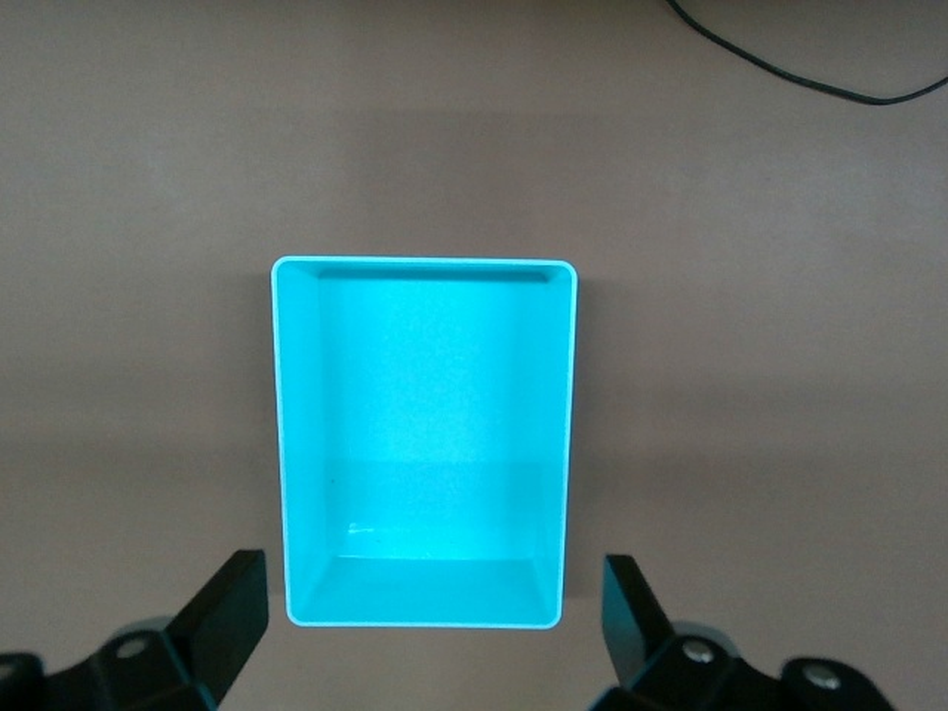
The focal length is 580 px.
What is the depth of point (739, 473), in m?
0.58
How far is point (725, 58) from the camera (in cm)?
52.4
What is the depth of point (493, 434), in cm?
57.2
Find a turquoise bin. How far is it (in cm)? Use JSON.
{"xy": [425, 369], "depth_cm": 56.2}
